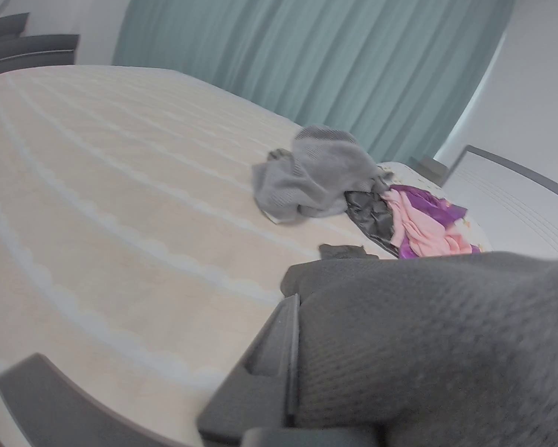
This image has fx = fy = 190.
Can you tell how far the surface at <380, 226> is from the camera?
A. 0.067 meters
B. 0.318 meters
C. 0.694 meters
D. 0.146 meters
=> B. 0.318 meters
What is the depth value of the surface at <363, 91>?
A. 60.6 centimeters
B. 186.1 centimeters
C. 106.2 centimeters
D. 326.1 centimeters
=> C. 106.2 centimeters
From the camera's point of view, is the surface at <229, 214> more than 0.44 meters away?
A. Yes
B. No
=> B. No
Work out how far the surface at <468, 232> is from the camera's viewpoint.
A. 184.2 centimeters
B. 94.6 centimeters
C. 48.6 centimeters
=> C. 48.6 centimeters
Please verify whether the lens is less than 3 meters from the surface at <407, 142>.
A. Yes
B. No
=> A. Yes
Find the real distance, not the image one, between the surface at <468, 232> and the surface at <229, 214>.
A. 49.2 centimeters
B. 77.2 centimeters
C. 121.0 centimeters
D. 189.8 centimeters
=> B. 77.2 centimeters
